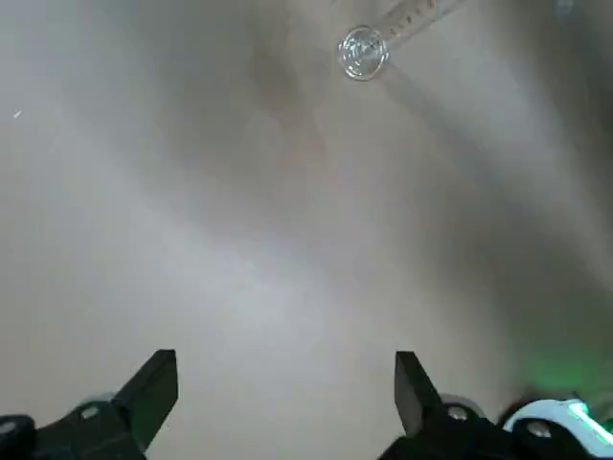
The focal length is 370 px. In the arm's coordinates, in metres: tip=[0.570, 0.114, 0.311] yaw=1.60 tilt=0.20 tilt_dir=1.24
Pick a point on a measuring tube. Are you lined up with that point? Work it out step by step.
Measuring tube: at (365, 48)
Going straight down, the gripper lands at: (258, 227)
Offset right in the image ≈ 0.133 m
Offset up in the image ≈ 0.210 m
Image right, in the arm's axes = (cos(yaw), sin(yaw)) = (cos(1.60), sin(1.60)) = (-0.029, 1.000)
Image up, in the arm's axes = (-sin(yaw), cos(yaw)) = (-1.000, -0.029)
Move = offset right * image right + offset up * image up = 0.133 * (-0.029, 1.000) + 0.210 * (-1.000, -0.029) = (-0.214, 0.127) m
New position = tip + move = (0.570, 0.114) + (-0.214, 0.127) = (0.356, 0.241) m
Distance to move = sqrt((-0.214)^2 + 0.127^2) = 0.249 m
Lined up (within 0.02 m)? 0.249 >= 0.02, so no
